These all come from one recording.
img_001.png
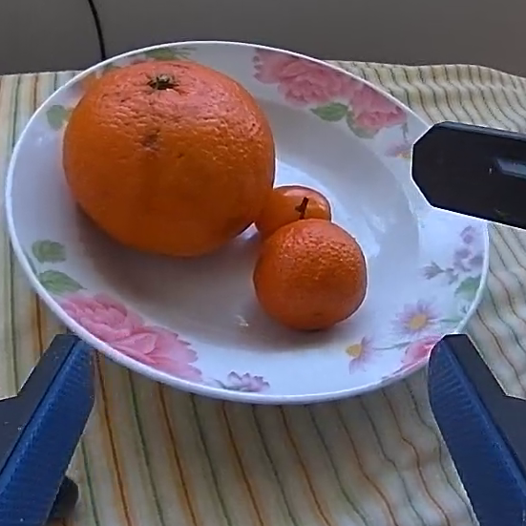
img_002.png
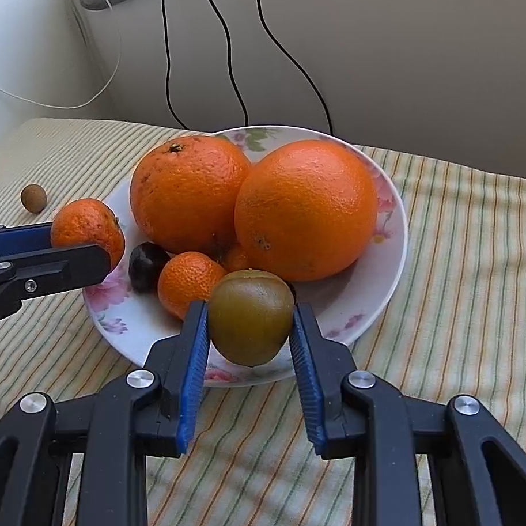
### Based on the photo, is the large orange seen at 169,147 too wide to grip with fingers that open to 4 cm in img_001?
Yes.

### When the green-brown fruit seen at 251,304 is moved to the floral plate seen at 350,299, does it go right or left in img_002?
right

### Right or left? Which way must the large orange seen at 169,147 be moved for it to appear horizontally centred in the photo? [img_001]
right

